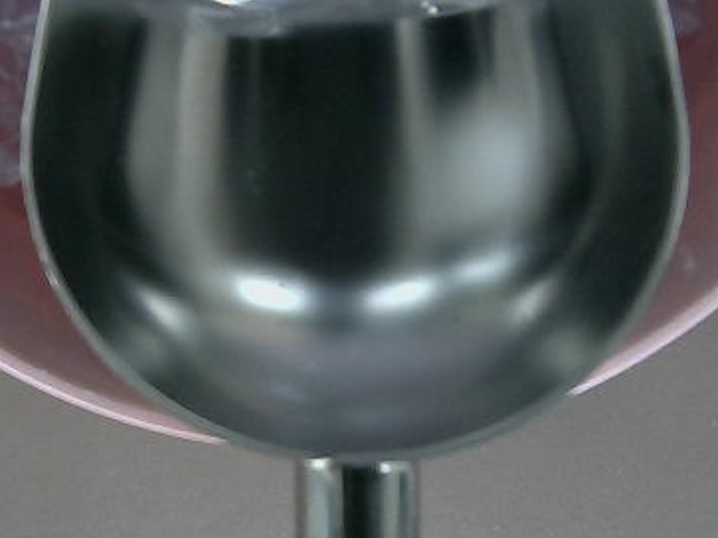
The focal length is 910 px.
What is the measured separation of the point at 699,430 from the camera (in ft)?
0.877

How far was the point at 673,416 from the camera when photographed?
0.266 m

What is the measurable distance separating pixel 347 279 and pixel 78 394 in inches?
1.92

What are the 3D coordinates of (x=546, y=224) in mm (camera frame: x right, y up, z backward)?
(31, 7, -158)

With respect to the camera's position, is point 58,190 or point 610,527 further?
point 610,527

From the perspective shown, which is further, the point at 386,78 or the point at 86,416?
the point at 86,416

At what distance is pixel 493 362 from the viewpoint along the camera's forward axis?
14.9 cm

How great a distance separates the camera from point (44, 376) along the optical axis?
14.7 cm

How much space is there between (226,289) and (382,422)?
34 millimetres

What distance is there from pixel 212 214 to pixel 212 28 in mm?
34

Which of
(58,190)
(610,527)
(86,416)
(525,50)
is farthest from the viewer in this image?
(610,527)

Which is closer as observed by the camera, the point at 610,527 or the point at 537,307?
the point at 537,307

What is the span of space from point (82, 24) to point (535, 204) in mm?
83

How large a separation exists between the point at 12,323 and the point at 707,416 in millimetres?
197

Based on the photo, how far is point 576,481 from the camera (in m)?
0.267

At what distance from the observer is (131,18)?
15.7 cm

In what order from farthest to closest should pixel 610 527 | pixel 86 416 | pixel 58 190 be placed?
pixel 610 527, pixel 86 416, pixel 58 190

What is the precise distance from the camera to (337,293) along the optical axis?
152 millimetres

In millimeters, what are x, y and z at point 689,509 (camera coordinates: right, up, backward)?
(95, -70, -273)

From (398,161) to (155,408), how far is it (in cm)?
5.9

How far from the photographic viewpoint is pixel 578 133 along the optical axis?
161mm

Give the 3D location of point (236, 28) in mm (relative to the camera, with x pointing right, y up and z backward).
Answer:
(-22, 42, -160)

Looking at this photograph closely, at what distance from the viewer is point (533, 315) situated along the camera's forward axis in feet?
0.504
